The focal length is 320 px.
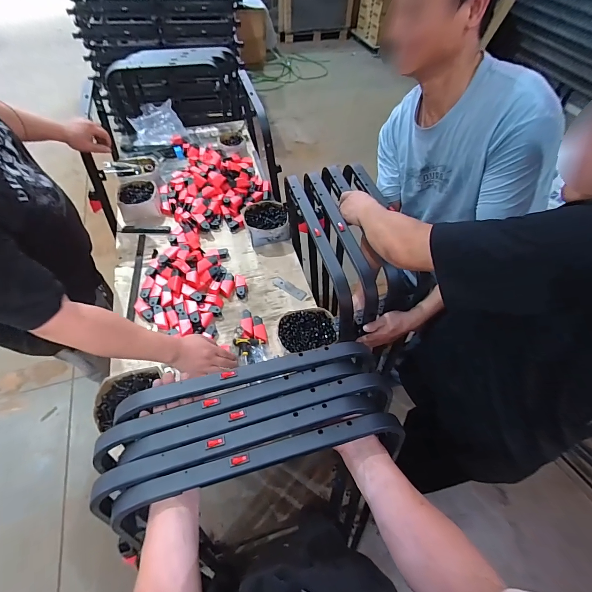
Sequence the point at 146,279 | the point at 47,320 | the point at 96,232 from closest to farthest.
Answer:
the point at 47,320 → the point at 146,279 → the point at 96,232

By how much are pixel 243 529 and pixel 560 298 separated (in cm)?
133.5

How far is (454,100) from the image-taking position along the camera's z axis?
0.725 meters

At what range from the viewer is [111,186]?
4.072ft

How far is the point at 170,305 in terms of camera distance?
981mm

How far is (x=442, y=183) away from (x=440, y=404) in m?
0.550

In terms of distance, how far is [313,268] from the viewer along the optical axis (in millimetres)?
1286

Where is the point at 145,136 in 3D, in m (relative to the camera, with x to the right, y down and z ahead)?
(-0.698, -0.740, 1.511)

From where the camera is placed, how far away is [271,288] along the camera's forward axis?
1071mm

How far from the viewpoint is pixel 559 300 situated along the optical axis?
567 mm

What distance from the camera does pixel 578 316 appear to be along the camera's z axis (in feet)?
1.839

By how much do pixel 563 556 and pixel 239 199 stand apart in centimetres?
183.0

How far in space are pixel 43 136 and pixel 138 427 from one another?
92.0cm

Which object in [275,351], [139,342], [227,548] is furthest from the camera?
[227,548]

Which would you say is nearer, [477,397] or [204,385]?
[204,385]

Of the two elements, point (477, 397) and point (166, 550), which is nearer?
point (166, 550)

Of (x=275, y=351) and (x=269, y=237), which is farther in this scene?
(x=269, y=237)

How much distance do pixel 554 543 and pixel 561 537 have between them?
35 millimetres

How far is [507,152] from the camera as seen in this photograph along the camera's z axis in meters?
0.666

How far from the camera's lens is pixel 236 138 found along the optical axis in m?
1.503

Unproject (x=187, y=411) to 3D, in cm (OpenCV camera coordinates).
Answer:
(-17.7, 18.8, 52.9)

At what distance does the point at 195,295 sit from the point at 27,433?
45.87 inches

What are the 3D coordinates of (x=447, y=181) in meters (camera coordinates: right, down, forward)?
(0.365, -0.275, 0.782)
